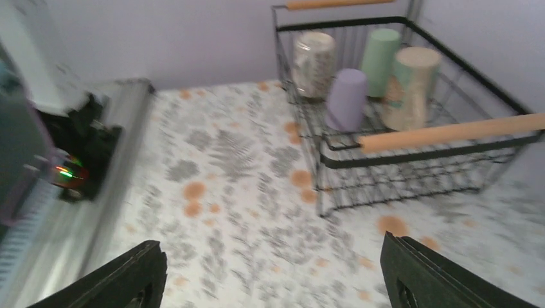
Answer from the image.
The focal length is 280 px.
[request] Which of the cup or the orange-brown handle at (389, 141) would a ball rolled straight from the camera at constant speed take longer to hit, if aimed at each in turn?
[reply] The cup.
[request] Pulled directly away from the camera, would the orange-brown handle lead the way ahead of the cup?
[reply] No.
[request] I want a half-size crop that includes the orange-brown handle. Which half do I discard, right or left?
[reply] Left.
